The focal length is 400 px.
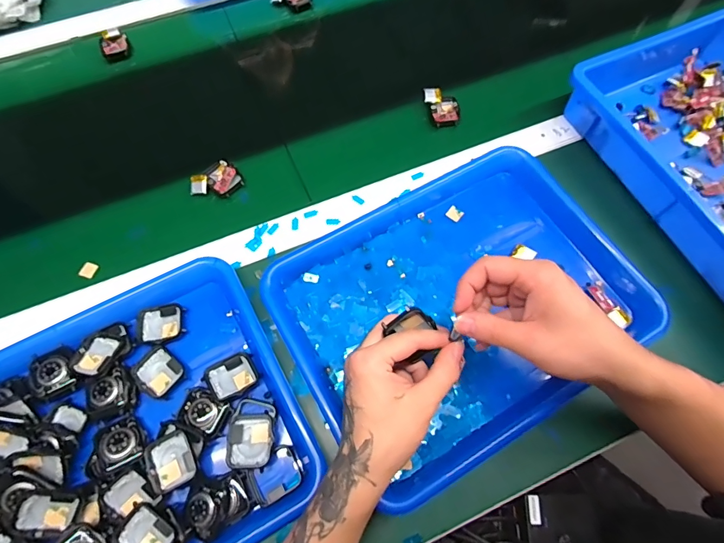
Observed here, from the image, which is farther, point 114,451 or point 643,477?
point 643,477

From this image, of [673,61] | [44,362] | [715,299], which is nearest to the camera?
[44,362]

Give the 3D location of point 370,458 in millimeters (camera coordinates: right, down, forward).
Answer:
(6, 128, 275)

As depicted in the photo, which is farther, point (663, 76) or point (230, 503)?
point (663, 76)

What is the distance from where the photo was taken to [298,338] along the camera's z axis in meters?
0.38

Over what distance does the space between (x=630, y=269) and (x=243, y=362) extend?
389 mm

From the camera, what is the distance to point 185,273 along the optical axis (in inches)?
15.75

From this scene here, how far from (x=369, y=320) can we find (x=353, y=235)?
91 millimetres

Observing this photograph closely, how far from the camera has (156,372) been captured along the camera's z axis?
0.38m

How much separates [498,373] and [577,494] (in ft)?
0.55

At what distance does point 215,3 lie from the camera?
591 mm

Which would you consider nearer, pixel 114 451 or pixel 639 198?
pixel 114 451

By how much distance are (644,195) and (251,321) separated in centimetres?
43.5

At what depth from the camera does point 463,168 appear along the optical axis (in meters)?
0.46

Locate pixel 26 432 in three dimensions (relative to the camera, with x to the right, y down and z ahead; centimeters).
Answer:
(-28.2, 13.5, 33.7)

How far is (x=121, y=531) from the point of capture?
1.042 ft

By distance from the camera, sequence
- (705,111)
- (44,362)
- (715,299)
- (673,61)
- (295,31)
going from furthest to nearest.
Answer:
1. (295,31)
2. (673,61)
3. (705,111)
4. (715,299)
5. (44,362)

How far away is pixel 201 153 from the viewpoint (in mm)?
990

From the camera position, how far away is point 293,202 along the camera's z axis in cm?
45.8

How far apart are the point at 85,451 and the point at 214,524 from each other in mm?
133

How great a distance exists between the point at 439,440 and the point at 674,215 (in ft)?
1.08

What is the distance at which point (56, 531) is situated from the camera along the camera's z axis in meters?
0.32

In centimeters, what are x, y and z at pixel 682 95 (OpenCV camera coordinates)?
(39.6, -21.8, 49.5)
